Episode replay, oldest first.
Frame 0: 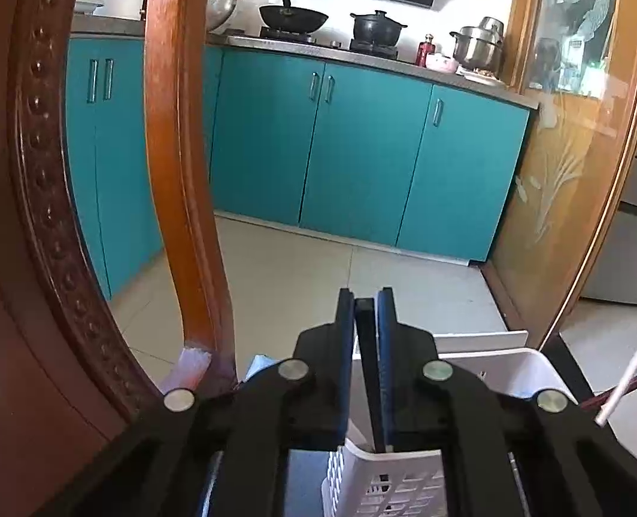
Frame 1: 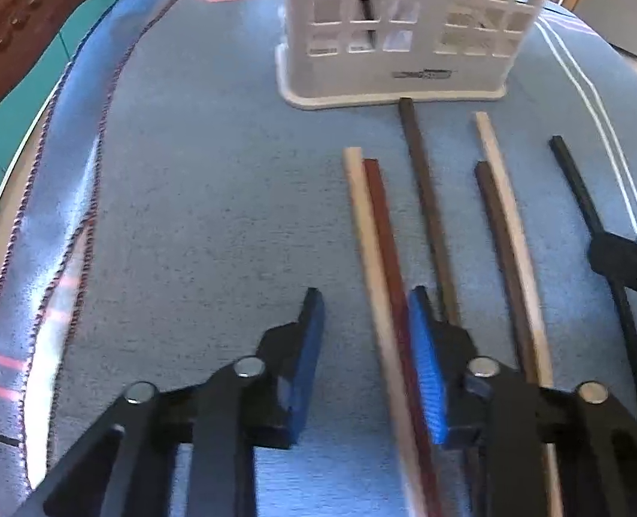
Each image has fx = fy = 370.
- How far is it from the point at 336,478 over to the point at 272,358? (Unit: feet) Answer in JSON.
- {"value_ft": 0.2}
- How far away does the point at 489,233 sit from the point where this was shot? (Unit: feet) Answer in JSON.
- {"value_ft": 0.5}
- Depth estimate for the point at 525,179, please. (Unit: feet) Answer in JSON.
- {"value_ft": 0.5}
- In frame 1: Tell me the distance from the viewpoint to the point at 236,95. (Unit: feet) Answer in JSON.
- {"value_ft": 0.6}
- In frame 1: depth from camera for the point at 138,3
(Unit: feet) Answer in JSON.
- {"value_ft": 0.6}
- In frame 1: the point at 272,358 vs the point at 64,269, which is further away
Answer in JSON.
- {"value": "point at 64,269"}
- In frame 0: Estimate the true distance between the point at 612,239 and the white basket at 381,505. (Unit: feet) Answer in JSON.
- {"value_ft": 5.3}
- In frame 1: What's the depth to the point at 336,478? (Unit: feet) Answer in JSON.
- {"value_ft": 0.4}
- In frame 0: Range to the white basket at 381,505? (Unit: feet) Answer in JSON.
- {"value_ft": 0.6}
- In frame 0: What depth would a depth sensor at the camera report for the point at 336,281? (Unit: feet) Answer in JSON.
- {"value_ft": 4.4}
